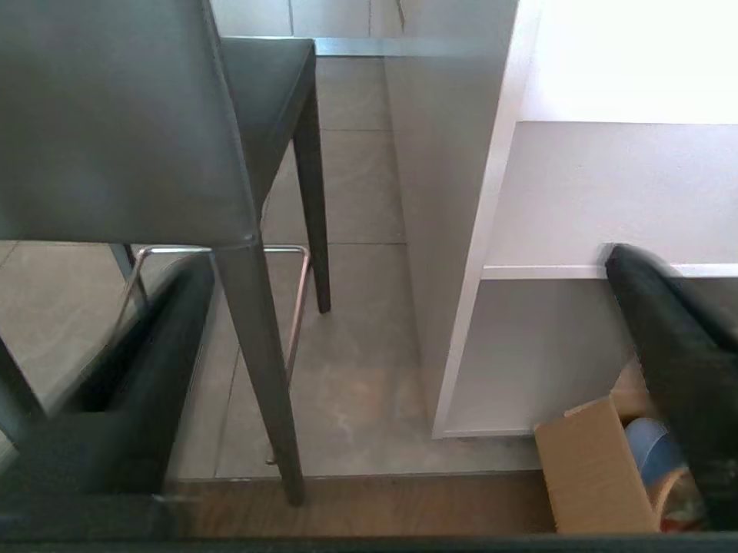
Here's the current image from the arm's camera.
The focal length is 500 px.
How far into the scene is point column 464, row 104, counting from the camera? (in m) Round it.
approx. 0.53 meters
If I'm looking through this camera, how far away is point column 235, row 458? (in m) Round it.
approx. 0.87 meters
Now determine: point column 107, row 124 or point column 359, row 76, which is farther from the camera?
point column 359, row 76
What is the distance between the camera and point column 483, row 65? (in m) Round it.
approx. 0.45 meters
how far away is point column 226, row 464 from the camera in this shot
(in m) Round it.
approx. 0.87 meters
